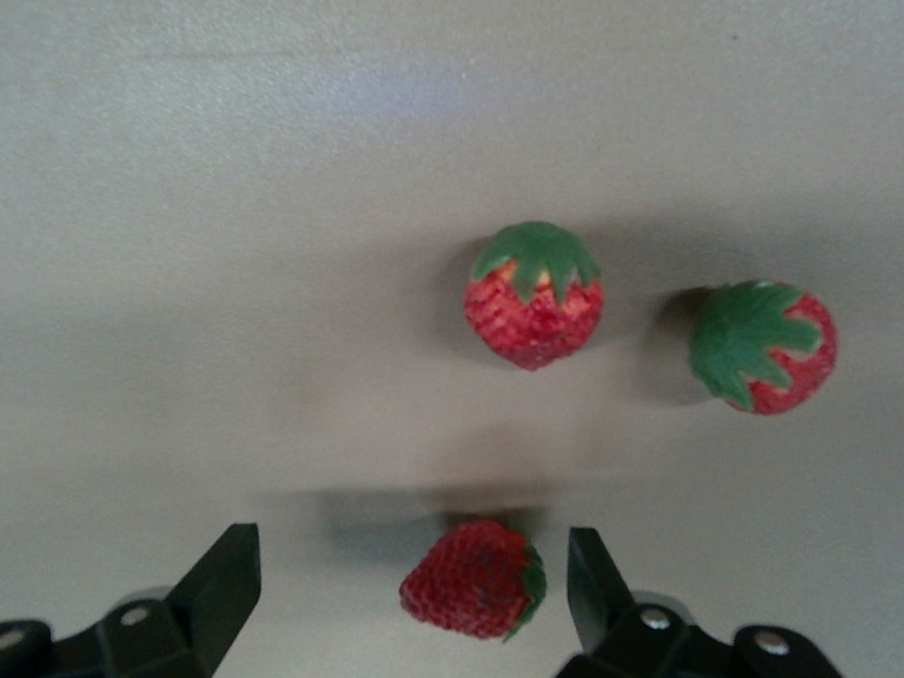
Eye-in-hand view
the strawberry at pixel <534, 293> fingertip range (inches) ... 3.5
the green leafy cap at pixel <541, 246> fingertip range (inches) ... 3.8
